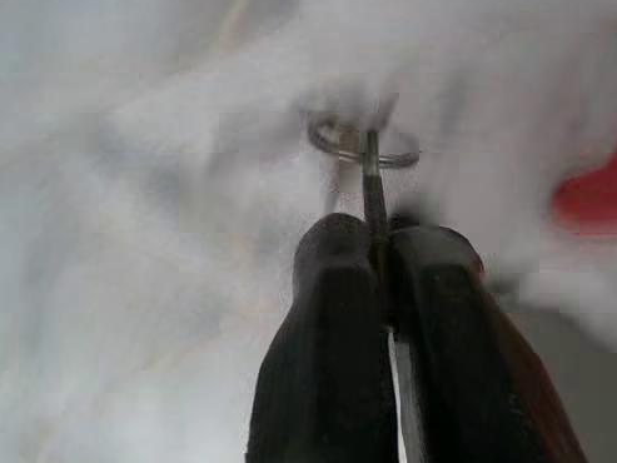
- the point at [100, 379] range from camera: 26.1 inches
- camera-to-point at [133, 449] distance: 26.0 inches
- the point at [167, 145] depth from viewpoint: 25.7 inches
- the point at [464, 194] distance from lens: 24.7 inches
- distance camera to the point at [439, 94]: 24.7 inches
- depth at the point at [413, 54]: 24.8 inches
